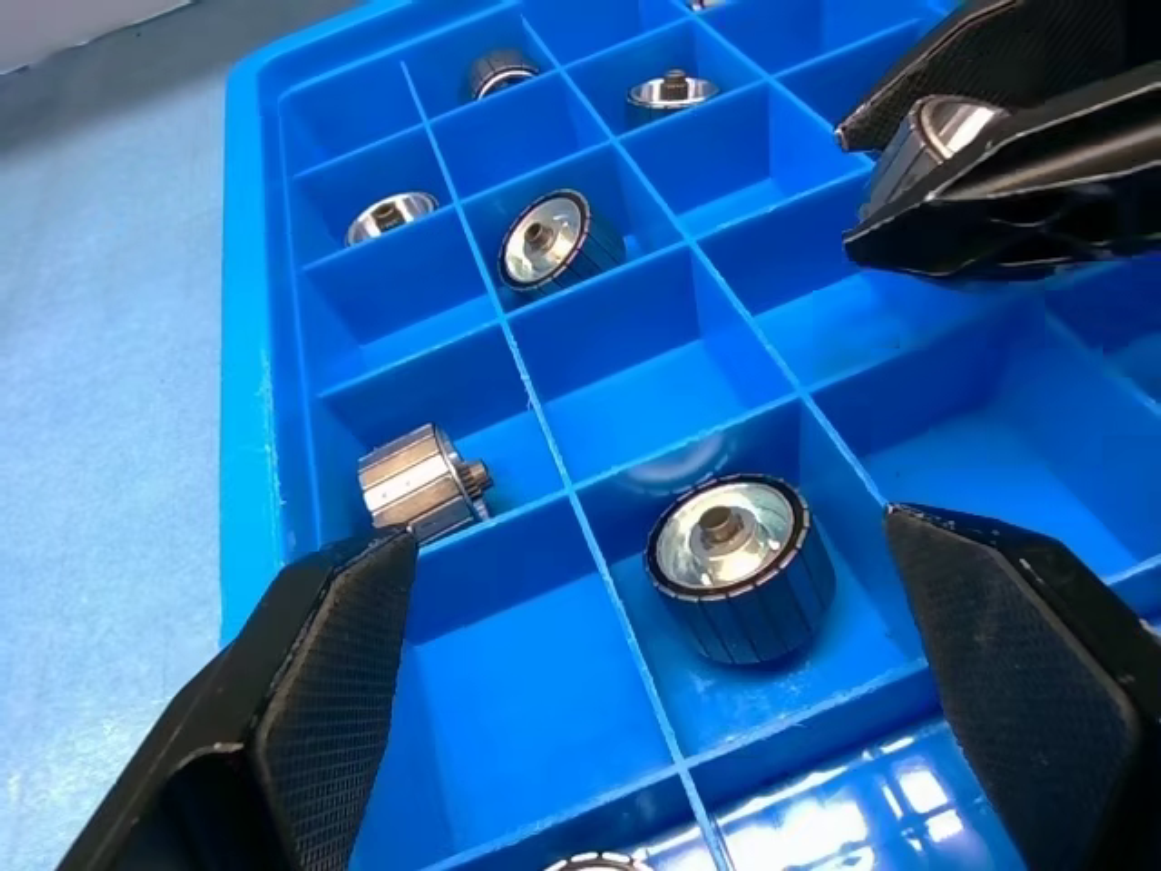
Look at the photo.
<question>Jaw opening for the metal roller near (735, 557)? Use metres.</question>
<answer>0.032 m</answer>
<question>Depth to the metal roller near (735, 557), please. Use metres.</question>
<answer>0.140 m</answer>
<question>The metal roller near (735, 557) to the blue tray near (563, 726), how far? Use metres.</question>
<answer>0.055 m</answer>
